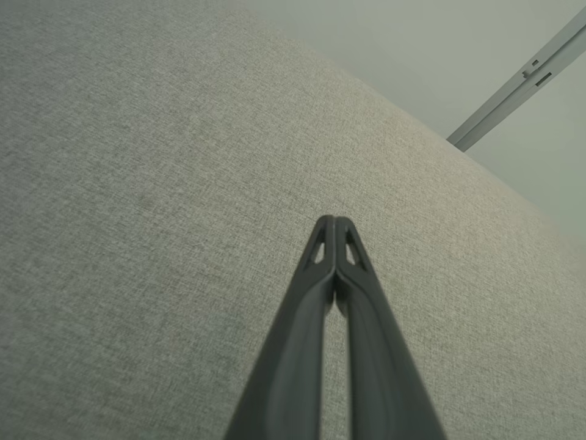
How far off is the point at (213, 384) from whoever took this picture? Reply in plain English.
The point at (213, 384) lies at roughly 135 millimetres from the camera.
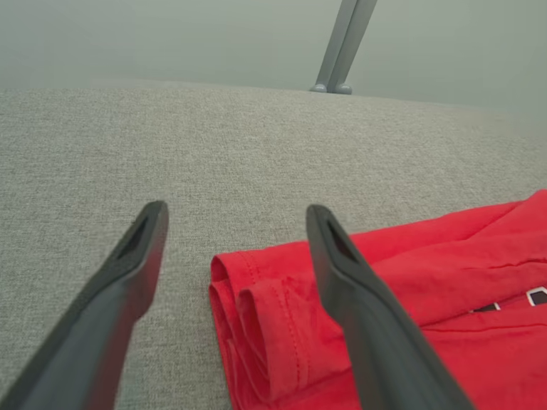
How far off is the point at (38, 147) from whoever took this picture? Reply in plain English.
The point at (38, 147) lies at roughly 229 millimetres from the camera.
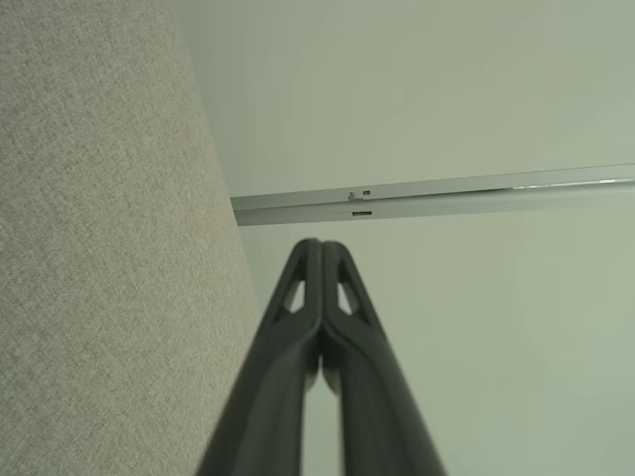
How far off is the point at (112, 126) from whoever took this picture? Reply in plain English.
The point at (112, 126) lies at roughly 236 millimetres from the camera.
